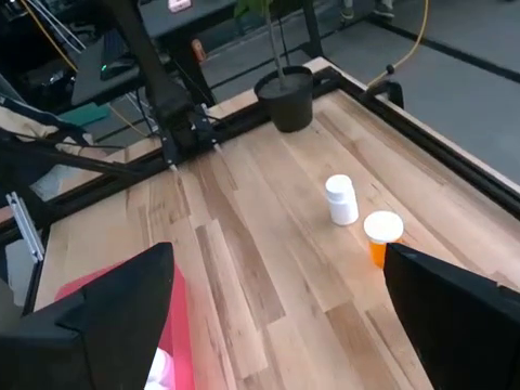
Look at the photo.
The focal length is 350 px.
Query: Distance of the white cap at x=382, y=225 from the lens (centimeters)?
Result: 42.4 centimeters
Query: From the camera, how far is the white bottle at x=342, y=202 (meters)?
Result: 0.493 meters
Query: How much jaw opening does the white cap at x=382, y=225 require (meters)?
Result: 0.044 meters
